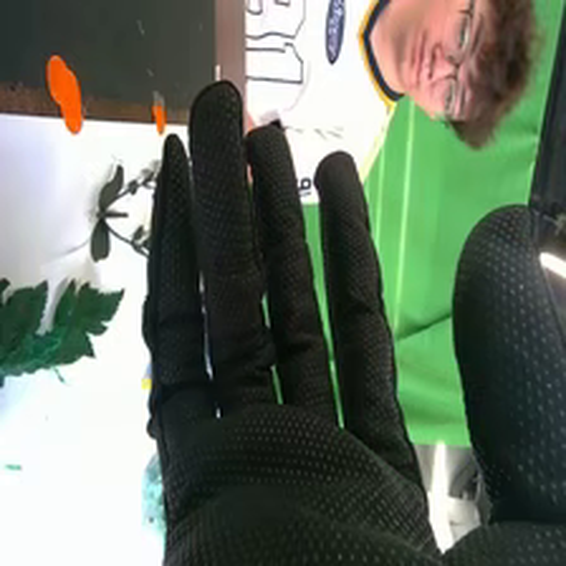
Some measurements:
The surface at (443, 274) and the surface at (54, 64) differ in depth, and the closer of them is the surface at (54, 64).
